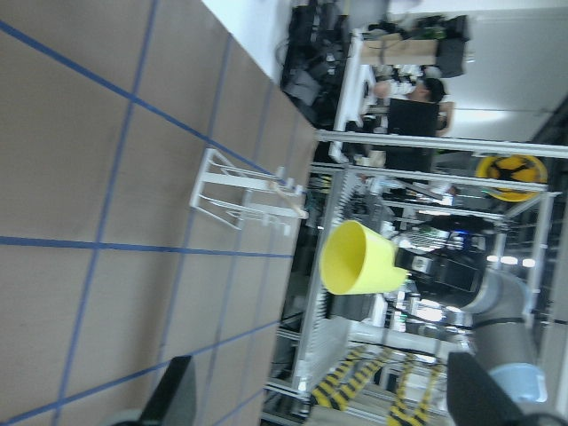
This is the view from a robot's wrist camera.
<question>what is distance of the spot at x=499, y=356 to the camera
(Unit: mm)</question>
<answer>The spot at x=499, y=356 sits about 547 millimeters away.</answer>
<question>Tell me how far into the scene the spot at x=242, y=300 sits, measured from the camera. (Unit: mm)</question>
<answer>The spot at x=242, y=300 sits about 1225 millimeters away.</answer>
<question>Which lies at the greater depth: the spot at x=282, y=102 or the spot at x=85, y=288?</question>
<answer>The spot at x=282, y=102 is the farther one.</answer>
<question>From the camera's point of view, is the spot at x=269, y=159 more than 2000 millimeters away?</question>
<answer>nope</answer>
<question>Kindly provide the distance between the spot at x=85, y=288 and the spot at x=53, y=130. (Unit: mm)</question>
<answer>Straight line: 245 millimeters.</answer>
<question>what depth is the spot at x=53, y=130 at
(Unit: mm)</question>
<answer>It's roughly 543 millimeters from the lens.</answer>
